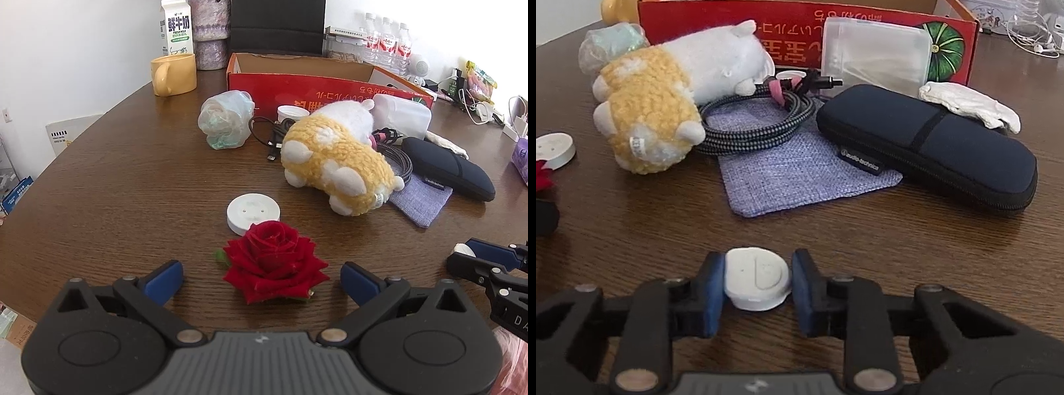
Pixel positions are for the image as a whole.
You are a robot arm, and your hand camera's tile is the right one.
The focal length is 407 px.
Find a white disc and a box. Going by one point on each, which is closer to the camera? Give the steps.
White disc: pixel (757, 276), depth ~ 14.8 cm
Box: pixel (806, 29), depth ~ 34.8 cm
Compare the depths: 14.8 < 34.8
Answer: white disc
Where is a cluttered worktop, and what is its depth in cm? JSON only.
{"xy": [1030, 262], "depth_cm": 16.9}
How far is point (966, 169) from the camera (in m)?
0.199
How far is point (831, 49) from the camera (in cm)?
29.6
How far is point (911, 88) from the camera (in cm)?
29.4
